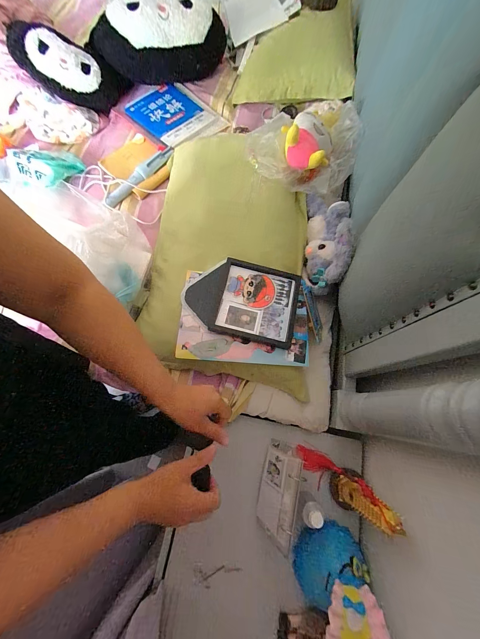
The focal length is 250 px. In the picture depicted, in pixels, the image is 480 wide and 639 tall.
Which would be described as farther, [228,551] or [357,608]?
[228,551]

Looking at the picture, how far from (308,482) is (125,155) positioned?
3.575 ft

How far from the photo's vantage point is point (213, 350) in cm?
49.7

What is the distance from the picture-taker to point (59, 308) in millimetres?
297

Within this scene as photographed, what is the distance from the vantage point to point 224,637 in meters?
0.467

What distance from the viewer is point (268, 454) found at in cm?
54.5

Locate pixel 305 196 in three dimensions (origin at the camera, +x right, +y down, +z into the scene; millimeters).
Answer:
(158, -297, 606)

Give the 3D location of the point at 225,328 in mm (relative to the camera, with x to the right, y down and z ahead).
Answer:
(-29, 17, 487)

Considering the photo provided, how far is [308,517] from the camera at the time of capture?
1.522 ft

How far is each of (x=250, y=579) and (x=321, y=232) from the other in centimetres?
74.8

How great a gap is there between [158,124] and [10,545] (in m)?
1.106

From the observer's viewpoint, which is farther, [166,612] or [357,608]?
[166,612]

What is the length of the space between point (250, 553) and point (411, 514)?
12.69 inches

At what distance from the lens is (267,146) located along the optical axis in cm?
59.3

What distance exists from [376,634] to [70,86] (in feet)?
4.925

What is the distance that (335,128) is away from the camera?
2.068 feet

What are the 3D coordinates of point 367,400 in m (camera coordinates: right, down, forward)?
(0.226, 0.145, 0.445)

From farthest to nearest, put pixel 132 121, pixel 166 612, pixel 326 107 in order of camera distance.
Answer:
1. pixel 132 121
2. pixel 326 107
3. pixel 166 612

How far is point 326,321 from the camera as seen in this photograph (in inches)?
23.85

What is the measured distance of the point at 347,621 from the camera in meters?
0.340

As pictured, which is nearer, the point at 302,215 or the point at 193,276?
the point at 193,276

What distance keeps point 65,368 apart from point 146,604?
445 mm

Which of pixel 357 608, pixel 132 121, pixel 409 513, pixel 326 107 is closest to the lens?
pixel 357 608
